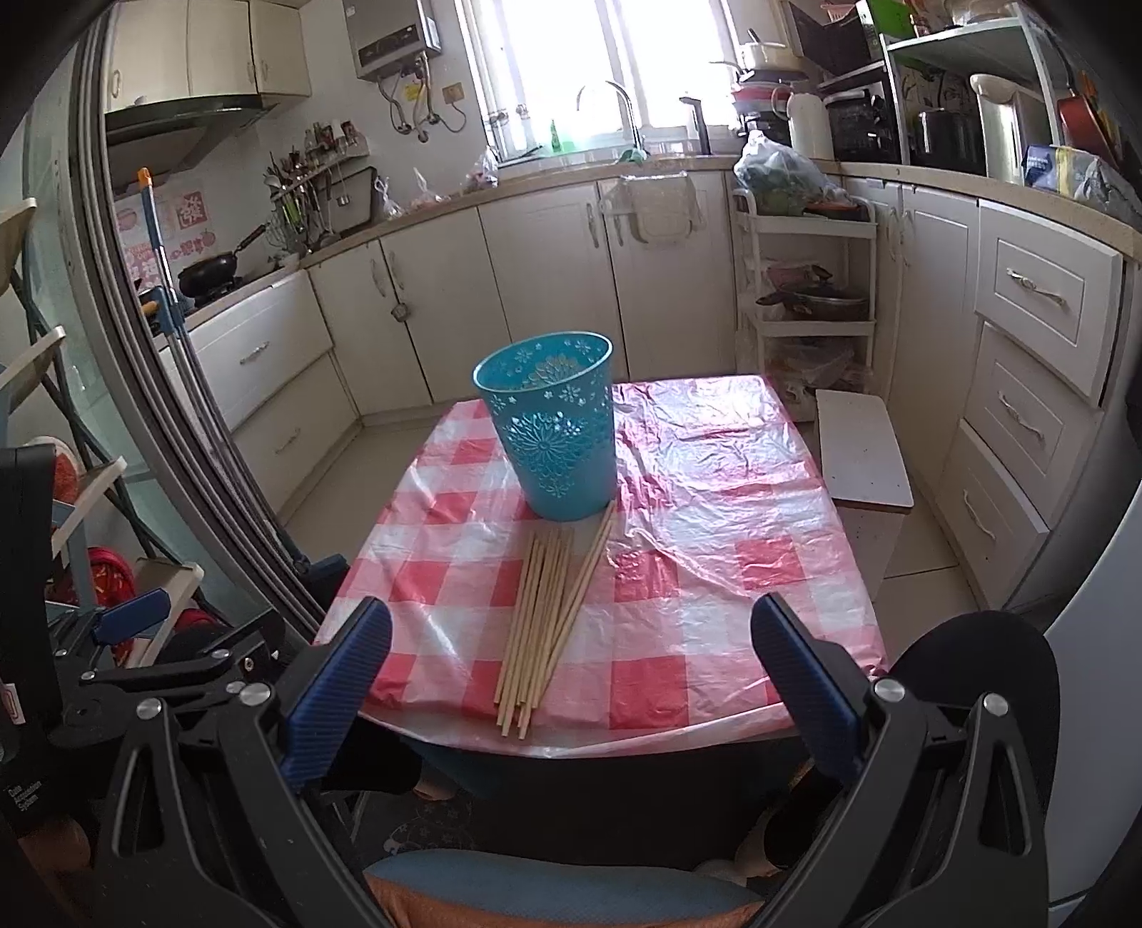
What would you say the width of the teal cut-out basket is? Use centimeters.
10.7cm wide.

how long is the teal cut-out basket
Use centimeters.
19.1cm.

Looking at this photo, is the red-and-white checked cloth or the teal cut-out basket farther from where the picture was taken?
The red-and-white checked cloth, I'd say.

